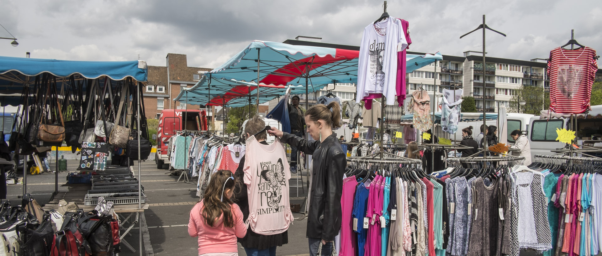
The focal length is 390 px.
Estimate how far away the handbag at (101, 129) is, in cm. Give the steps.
Opposite edges: (95, 125), (111, 129)
True span ≈ 24.0 cm
Span in the image = sqrt((111 - 95)^2 + (129 - 125)^2) = 16 px
Distance from the camera = focal length * true span / span in the image = 390 * 24.0 / 16 = 585.0 cm
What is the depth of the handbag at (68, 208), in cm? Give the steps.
Opposite edges: (58, 208), (79, 208)
True span ≈ 25.0 cm
Span in the image = 79 - 58 = 21 px
Distance from the camera = focal length * true span / span in the image = 390 * 25.0 / 21 = 464.3 cm
